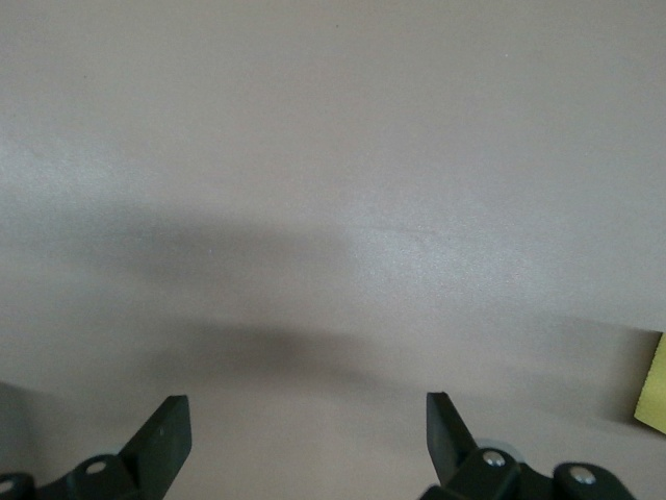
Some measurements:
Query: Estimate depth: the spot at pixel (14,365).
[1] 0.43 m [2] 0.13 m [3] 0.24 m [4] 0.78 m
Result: 3
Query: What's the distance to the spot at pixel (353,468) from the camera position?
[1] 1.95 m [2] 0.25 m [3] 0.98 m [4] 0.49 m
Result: 2
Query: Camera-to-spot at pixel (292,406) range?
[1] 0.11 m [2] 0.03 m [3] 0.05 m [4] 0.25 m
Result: 4
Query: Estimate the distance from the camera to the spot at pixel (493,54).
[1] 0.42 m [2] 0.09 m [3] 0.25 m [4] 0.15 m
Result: 3
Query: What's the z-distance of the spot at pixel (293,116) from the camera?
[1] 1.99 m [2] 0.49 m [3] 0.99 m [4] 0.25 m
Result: 4
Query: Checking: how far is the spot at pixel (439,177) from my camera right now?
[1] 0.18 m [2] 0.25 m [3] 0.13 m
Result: 2
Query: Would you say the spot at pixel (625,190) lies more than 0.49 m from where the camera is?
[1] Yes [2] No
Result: 2
